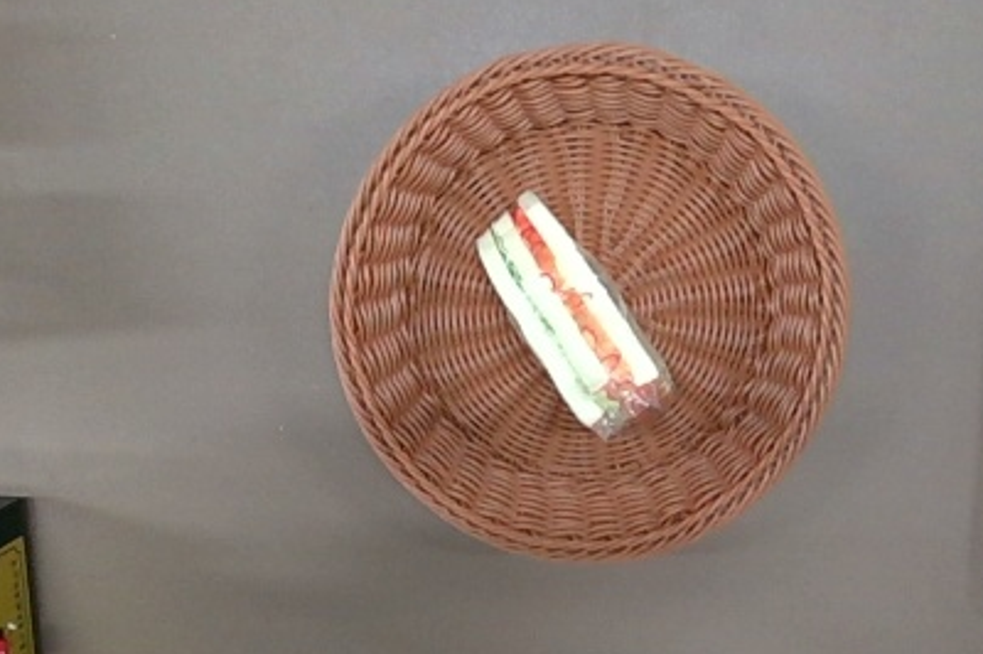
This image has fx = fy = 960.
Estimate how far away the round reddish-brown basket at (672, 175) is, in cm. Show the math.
Real size ≈ 29.1 cm
Edges: (588, 45), (588, 559)
Apparent size = 559 − 45 = 514 px
Distance = focal length × real size ÷ apparent size = 960 × 29.1 ÷ 514 = 54.4 cm
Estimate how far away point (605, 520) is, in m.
0.584
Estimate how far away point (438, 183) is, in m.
0.560
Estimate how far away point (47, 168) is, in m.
0.581
